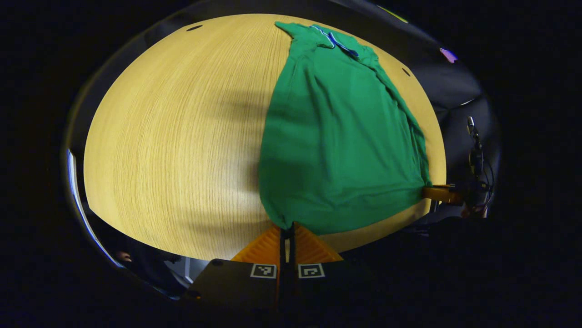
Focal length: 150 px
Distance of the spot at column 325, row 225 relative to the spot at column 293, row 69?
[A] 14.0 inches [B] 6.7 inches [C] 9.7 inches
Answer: [C] 9.7 inches
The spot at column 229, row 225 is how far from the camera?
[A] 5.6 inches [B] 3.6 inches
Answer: [A] 5.6 inches
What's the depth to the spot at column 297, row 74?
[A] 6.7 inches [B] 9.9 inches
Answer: [A] 6.7 inches
